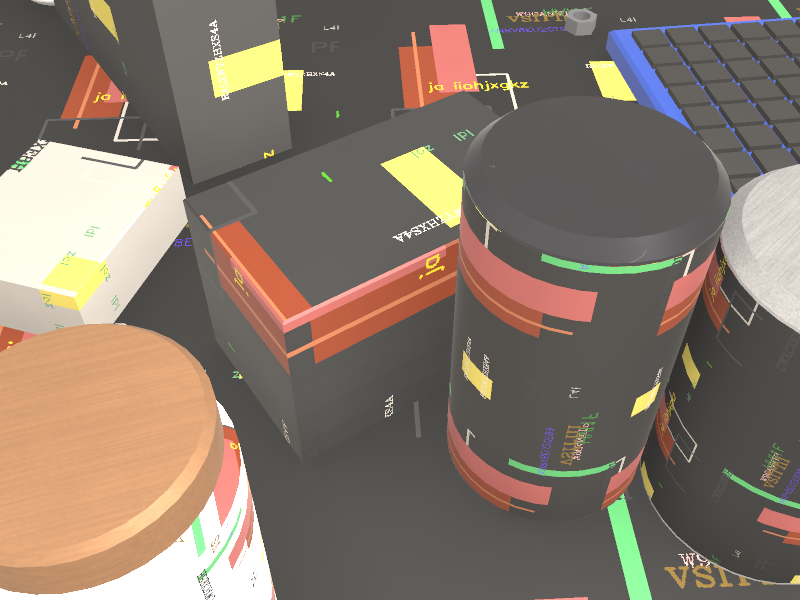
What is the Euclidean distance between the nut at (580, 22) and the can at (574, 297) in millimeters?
Approximately 338 mm.
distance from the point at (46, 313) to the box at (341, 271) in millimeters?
Approximately 133 mm.
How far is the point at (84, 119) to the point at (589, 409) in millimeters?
Approximately 323 mm.
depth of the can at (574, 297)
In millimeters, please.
Approximately 199 mm.
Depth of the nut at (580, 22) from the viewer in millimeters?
Approximately 490 mm.
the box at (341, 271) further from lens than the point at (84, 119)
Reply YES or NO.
NO.
